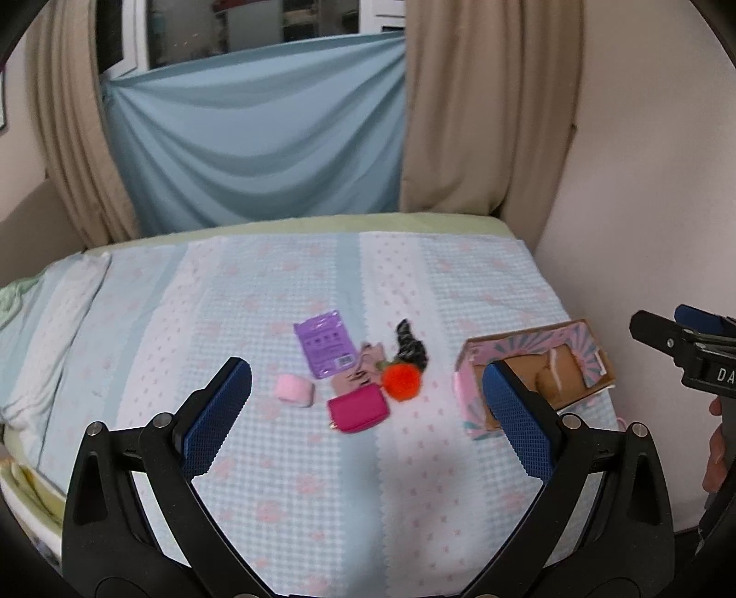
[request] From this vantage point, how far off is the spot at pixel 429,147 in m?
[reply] 0.738 metres.
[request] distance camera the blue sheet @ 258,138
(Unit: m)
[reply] The depth is 0.802 metres.
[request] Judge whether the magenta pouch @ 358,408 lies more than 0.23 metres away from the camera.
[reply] yes
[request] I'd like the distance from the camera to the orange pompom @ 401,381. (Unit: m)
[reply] I'd say 0.490 metres.
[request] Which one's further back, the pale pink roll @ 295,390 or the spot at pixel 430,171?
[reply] The spot at pixel 430,171 sits farther back.
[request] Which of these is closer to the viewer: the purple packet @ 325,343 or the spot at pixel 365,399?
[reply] The spot at pixel 365,399 is closer to the camera.
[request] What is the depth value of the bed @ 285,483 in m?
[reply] About 0.377 metres.
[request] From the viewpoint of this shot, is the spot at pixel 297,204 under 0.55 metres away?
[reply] no
